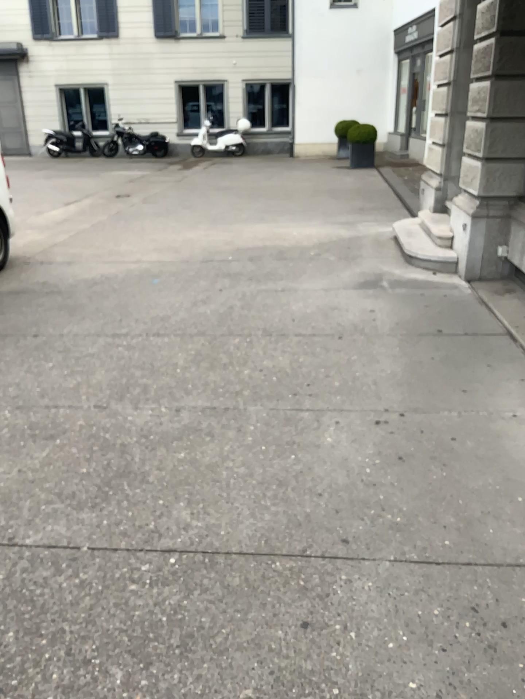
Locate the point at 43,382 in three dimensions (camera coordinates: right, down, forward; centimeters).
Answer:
(-137, 25, 370)

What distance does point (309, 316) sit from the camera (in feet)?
15.2

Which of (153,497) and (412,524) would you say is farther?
(153,497)

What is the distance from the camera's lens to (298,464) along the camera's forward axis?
2.72 m

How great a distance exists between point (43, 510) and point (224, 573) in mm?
882

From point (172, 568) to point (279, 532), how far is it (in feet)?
1.39

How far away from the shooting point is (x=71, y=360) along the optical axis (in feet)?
13.2

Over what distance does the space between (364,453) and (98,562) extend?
1281 millimetres

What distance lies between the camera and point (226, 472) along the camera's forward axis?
8.79 feet

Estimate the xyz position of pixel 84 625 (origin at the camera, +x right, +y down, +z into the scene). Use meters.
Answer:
(-0.57, 0.91, 1.89)

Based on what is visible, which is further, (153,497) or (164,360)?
(164,360)

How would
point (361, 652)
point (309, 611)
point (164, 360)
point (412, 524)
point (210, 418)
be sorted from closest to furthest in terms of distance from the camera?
point (361, 652), point (309, 611), point (412, 524), point (210, 418), point (164, 360)

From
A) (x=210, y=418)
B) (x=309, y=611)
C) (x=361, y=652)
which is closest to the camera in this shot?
(x=361, y=652)

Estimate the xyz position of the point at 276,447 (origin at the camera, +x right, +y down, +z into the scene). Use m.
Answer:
(0.07, 0.52, 2.86)

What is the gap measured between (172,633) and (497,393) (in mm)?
2264

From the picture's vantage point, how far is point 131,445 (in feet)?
9.64

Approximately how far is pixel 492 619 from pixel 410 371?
1.92m

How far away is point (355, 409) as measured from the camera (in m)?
3.20

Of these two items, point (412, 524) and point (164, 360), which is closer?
point (412, 524)

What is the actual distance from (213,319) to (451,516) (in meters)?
2.74

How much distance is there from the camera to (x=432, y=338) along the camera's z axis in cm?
412

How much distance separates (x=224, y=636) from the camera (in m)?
1.83

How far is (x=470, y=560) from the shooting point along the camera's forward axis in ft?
6.90
